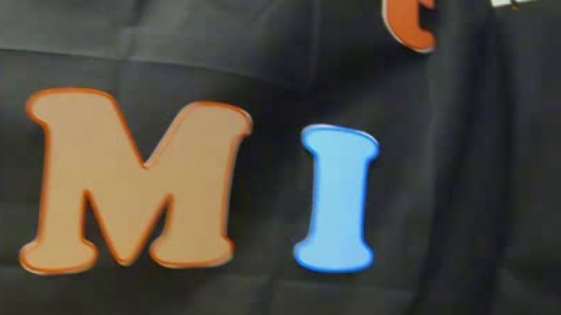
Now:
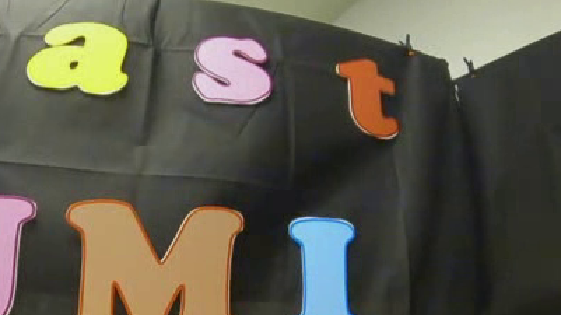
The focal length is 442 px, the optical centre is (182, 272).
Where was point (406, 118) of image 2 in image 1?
[443, 35]
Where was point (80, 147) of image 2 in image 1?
[53, 28]
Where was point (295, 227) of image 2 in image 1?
[310, 135]
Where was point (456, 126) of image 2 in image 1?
[494, 55]
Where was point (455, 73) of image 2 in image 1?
[496, 1]
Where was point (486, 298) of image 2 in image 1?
[505, 246]
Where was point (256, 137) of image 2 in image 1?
[273, 29]
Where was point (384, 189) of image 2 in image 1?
[413, 107]
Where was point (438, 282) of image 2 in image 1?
[460, 220]
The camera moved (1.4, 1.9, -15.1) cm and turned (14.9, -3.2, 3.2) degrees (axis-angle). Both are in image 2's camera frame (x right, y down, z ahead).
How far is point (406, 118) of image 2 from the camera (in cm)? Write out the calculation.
Same point in image 1: (443, 35)
Lens distortion: too large to triangulate
Depth ≈ 94.1 cm
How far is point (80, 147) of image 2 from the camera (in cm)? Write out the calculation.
Same point in image 1: (53, 28)
Lens distortion: too large to triangulate
Depth ≈ 82.1 cm
